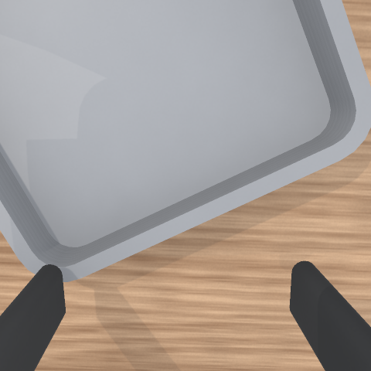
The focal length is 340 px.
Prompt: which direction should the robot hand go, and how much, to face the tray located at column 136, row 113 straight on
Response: 0.6in left, 2.3in up

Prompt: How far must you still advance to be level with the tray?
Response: 0.8in

